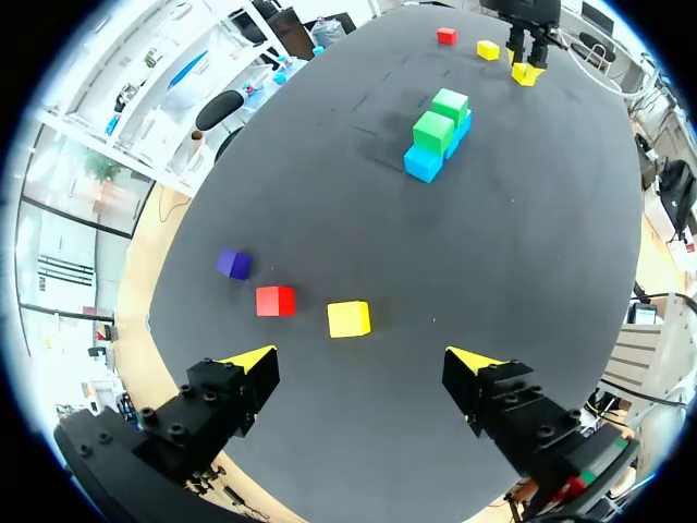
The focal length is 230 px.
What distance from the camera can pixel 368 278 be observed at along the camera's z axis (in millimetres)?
226

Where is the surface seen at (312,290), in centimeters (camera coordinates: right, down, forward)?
(-5.1, 2.5, 24.0)

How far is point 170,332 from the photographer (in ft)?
1.000

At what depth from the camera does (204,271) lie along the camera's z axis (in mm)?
295

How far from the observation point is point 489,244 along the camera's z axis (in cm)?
19.8

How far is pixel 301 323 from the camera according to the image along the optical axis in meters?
0.237

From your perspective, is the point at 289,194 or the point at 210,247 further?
the point at 210,247

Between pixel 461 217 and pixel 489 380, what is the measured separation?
0.183 m

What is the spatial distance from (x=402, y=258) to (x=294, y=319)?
0.132 m

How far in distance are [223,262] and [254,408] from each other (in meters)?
0.221

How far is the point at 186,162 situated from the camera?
1053mm

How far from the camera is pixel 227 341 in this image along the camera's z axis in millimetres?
262

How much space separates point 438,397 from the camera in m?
0.186

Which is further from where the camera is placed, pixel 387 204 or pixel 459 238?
pixel 387 204

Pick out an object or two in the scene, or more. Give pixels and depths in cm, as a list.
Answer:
- purple cube [232,264]: 24.2 cm
- red cube [277,301]: 21.6 cm
- yellow cube [350,318]: 19.3 cm

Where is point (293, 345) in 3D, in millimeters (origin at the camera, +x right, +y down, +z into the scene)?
(-73, 88, 235)

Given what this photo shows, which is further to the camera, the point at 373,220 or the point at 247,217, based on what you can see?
the point at 247,217

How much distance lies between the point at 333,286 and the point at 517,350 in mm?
199
